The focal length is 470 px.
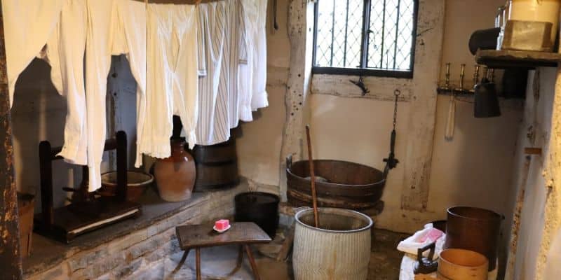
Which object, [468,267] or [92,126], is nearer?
[468,267]

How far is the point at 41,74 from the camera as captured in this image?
313 cm

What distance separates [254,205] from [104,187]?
1.10m

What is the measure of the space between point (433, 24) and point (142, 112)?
2.13m

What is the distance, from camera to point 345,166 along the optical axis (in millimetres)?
3732

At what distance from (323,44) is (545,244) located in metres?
2.82

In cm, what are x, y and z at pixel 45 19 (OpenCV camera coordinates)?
(-108, -56, 216)

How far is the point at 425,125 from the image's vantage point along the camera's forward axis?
3.54m

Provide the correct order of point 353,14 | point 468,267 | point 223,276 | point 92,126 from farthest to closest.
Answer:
1. point 353,14
2. point 223,276
3. point 92,126
4. point 468,267

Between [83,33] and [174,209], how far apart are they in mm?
1498

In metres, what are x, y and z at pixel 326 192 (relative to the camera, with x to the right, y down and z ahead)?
(0.31, 0.35, 3.17)

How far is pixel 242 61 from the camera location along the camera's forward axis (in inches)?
136

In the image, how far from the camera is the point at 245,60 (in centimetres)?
348

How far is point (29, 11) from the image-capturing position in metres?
2.08

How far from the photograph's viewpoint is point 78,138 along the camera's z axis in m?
2.35

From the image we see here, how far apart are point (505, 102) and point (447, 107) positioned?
390mm

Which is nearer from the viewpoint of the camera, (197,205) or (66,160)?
(66,160)

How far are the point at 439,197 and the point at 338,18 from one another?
1636mm

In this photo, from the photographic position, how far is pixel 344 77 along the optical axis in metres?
3.80

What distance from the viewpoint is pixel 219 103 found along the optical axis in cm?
338

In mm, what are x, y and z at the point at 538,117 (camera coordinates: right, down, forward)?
(1157, -102, 2107)

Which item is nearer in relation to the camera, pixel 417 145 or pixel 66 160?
pixel 66 160

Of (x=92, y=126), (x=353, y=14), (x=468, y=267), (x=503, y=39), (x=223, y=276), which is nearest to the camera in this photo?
(x=503, y=39)
